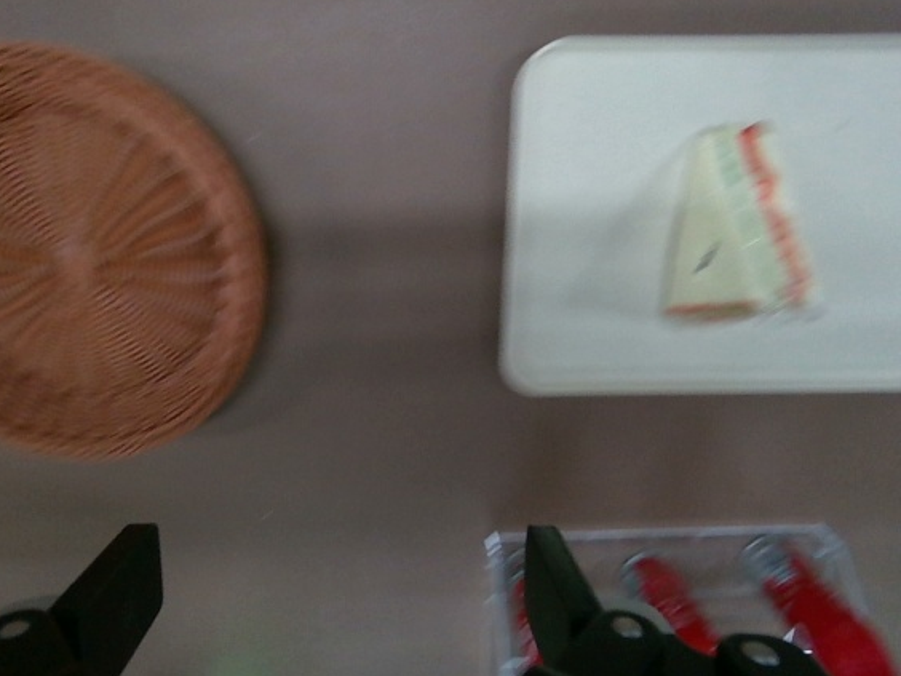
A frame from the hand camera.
Query: At which pixel can you see the basket, and how far away, in millimetres?
Result: (53, 248), 470mm
Query: What's the lateral misalignment of the tray located at (582, 232) relative to the jaws? No need to be exact.
Result: Right by 157mm
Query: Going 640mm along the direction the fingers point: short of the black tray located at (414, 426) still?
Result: I can't spot any black tray.
